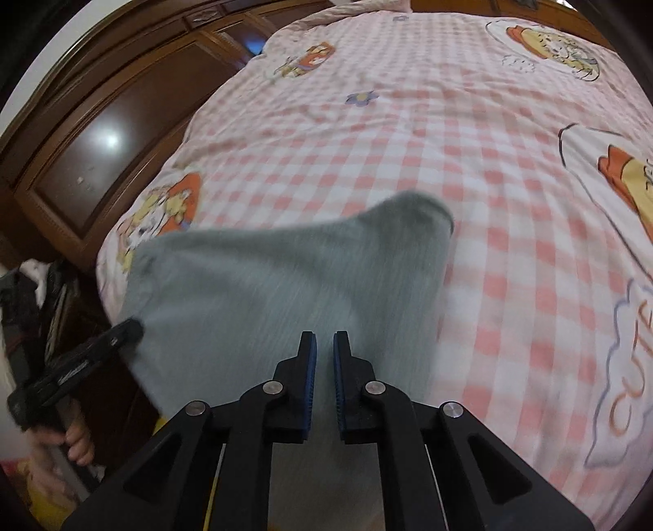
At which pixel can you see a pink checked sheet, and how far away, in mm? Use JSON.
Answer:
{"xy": [408, 143], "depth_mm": 216}

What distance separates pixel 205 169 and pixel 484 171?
1.229ft

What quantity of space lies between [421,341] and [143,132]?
694mm

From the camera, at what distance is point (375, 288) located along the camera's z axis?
0.14 meters

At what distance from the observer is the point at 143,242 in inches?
8.83

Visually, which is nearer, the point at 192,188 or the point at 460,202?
the point at 460,202

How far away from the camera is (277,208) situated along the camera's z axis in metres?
0.22

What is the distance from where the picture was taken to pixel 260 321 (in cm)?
15.1

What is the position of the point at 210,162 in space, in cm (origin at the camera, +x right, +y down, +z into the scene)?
(-19.1, -18.2, 34.9)

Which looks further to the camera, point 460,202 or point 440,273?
point 460,202

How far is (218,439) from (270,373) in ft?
0.23

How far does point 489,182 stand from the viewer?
0.528ft

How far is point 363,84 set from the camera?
12.89 inches

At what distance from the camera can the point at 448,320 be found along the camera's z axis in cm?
12.5

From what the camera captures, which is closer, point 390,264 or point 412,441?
point 412,441

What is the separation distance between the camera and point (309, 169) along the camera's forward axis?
0.24 meters

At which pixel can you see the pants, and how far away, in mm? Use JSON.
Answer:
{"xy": [286, 278], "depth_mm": 160}

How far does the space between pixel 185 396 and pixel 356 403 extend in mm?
149

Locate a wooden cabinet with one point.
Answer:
(102, 143)

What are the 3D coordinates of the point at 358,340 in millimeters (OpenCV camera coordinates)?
(16, 35, 128)
